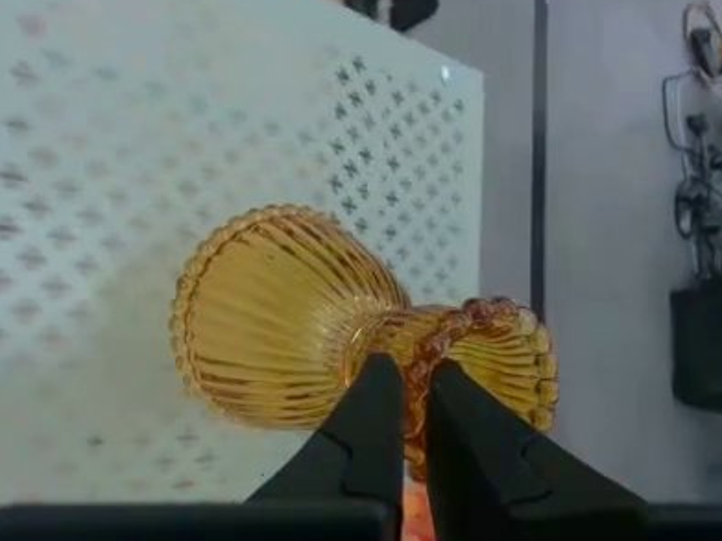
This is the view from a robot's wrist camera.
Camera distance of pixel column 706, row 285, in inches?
About 104.1 inches from the camera.
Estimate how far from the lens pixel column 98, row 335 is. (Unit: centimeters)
The depth is 19.3 centimeters.
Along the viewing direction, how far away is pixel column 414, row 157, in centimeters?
Roughly 28.6 centimeters from the viewpoint.
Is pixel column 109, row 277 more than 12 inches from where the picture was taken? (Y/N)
N.
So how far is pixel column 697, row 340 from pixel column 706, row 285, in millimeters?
344 millimeters or so.
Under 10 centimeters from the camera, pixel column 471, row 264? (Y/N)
N.
